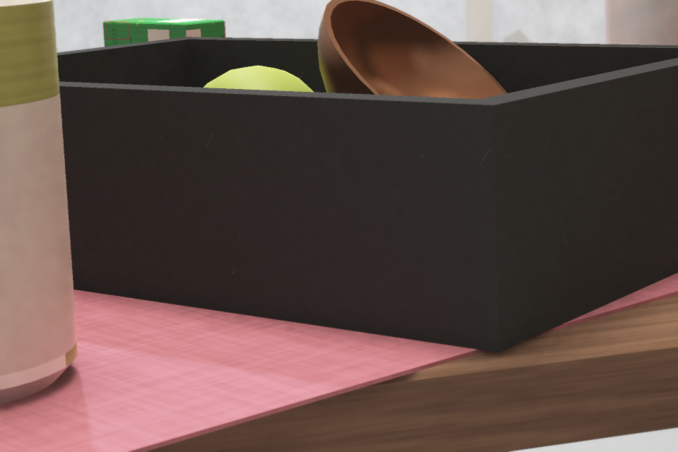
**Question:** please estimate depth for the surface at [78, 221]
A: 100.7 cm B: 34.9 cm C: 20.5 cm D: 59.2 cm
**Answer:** D

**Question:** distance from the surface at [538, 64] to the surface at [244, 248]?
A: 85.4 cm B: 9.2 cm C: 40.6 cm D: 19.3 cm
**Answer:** D

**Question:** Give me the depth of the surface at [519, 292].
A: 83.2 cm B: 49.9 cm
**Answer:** B

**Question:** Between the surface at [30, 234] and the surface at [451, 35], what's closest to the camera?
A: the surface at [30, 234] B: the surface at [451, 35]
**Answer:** A

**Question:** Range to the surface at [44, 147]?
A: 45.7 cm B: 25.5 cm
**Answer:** A

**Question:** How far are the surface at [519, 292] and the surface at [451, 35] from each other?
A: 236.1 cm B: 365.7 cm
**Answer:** B

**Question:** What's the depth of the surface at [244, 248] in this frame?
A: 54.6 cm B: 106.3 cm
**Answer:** A

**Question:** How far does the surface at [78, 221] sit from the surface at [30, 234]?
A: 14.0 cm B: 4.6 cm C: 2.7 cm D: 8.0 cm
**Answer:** A

